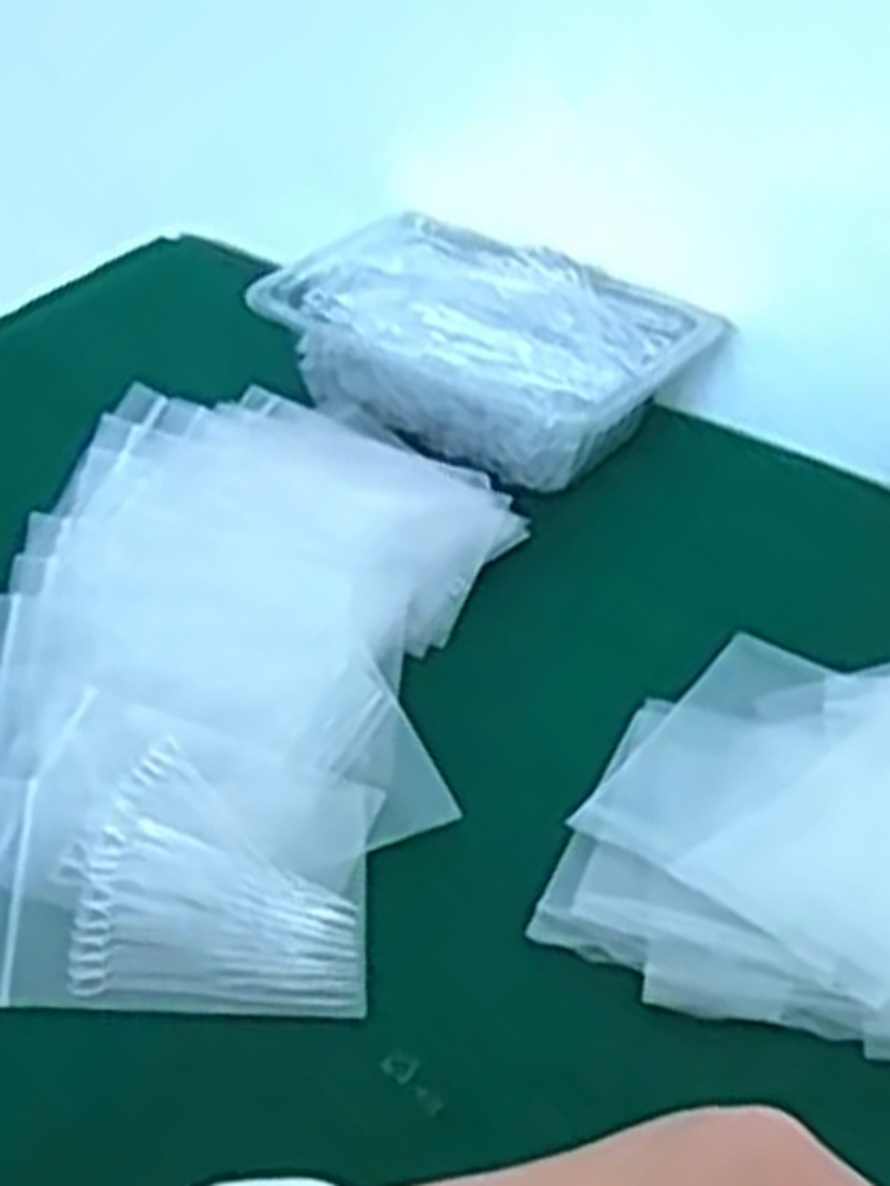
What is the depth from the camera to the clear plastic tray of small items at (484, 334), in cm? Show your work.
Edge pixels: (263, 276), (640, 419)
Physical size across the line of sight ≈ 18.2 cm
Size in the image = √((640 - 263)² + (419 - 276)²) = 403 px
Focal length ≈ 1670 px
Distance from the camera = focal length × physical size / size in the image = 1670 × 18.2 / 403 = 75.4 cm
